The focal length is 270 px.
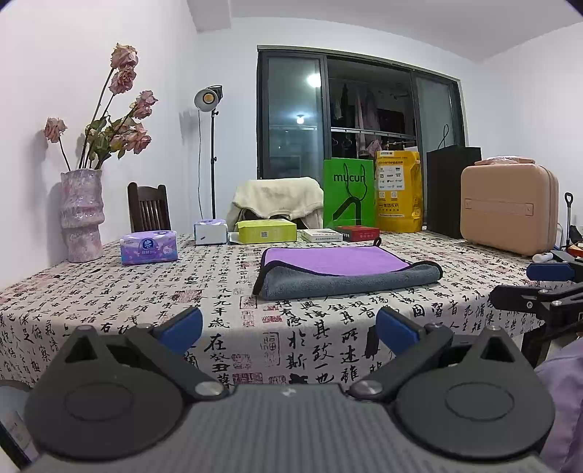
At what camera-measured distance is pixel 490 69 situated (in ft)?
7.554

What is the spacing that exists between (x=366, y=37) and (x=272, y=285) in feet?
9.810

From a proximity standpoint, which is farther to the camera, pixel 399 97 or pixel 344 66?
pixel 399 97

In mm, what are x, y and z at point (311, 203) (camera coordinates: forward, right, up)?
(1785, 140, 262)

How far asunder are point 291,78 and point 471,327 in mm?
2616

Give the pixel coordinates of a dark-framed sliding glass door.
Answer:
(359,108)

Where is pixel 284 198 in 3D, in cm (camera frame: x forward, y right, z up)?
(176.5, -4.0, 29.5)

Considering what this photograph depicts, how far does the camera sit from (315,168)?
8.206 feet

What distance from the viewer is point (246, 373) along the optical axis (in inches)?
11.15

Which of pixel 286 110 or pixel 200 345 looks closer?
pixel 200 345

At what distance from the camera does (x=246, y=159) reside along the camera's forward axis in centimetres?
224.6

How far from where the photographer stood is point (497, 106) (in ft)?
7.979

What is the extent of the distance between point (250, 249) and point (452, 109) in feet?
10.356

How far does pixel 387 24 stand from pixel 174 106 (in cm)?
244.9

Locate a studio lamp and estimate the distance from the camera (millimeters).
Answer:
[208, 98], 1797 millimeters

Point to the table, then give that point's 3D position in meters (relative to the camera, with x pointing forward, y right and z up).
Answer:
[109, 291], at (0.378, -0.303, -0.080)

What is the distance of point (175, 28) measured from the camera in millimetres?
1356

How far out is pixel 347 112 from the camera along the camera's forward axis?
344.5 cm

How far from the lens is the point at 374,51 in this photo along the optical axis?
7.303 feet
